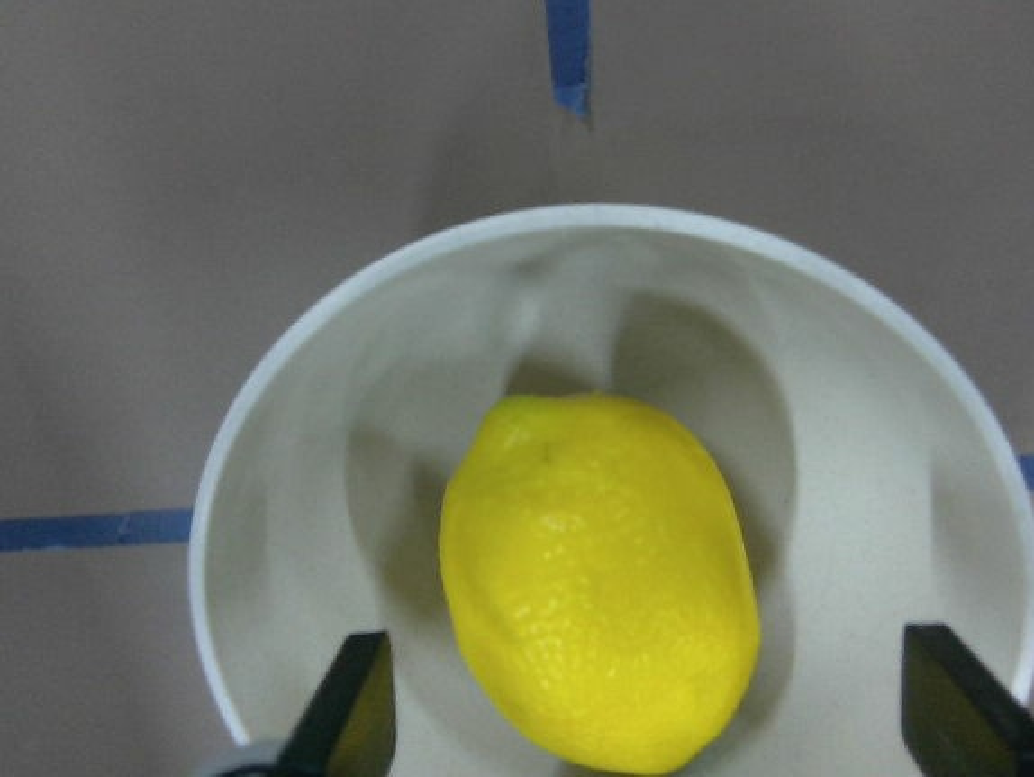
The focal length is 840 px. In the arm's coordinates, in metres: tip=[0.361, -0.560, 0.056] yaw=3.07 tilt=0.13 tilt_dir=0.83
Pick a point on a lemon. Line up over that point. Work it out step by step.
Lemon: pixel (598, 583)
Going straight down, the gripper lands at: (642, 648)
Error right in the picture: about -0.008 m
Error up in the picture: about 0.011 m
Picture right, in the arm's axes = (cos(yaw), sin(yaw)) = (cos(3.07), sin(3.07)) = (-0.997, 0.072)
Picture up, in the arm's axes = (-sin(yaw), cos(yaw)) = (-0.072, -0.997)
Move = error right * picture right + error up * picture up = -0.008 * (-0.997, 0.072) + 0.011 * (-0.072, -0.997) = (0.007, -0.012) m
Target = tip + move = (0.361, -0.560) + (0.007, -0.012) = (0.368, -0.572) m
Length of the move = sqrt(0.007^2 + (-0.012)^2) = 0.014 m
Lined up before moving (within 0.02 m)? 0.014 < 0.02, so yes
